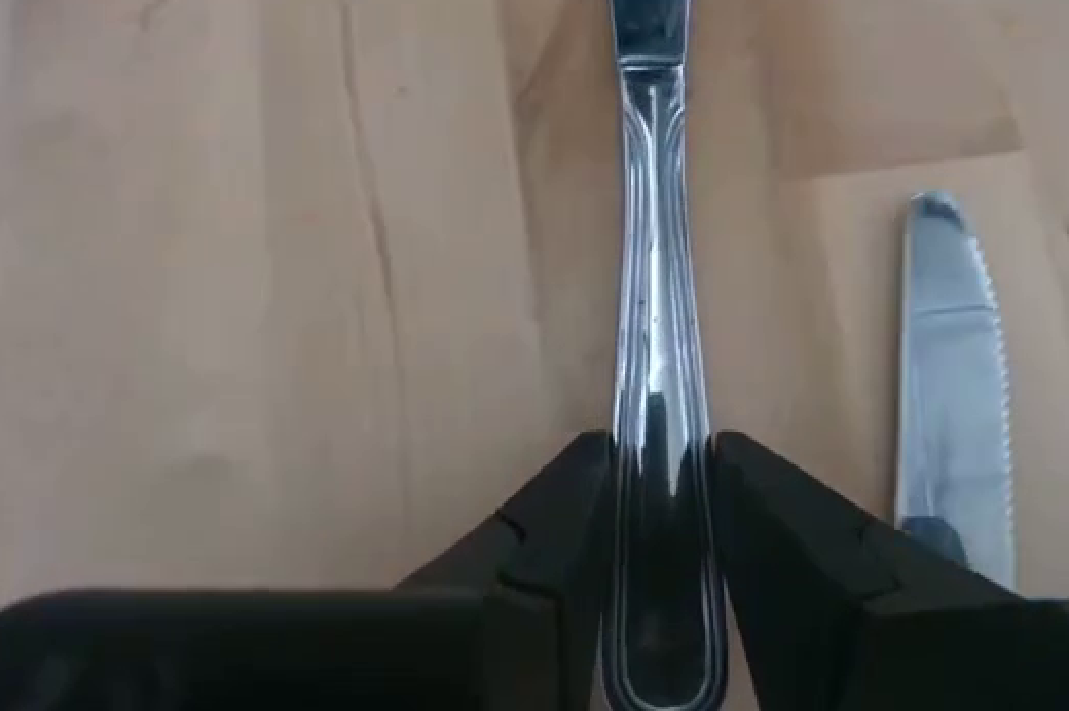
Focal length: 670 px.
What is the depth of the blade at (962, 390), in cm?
10.6
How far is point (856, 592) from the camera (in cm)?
6.0
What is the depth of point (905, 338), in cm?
10.3
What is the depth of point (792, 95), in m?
0.110
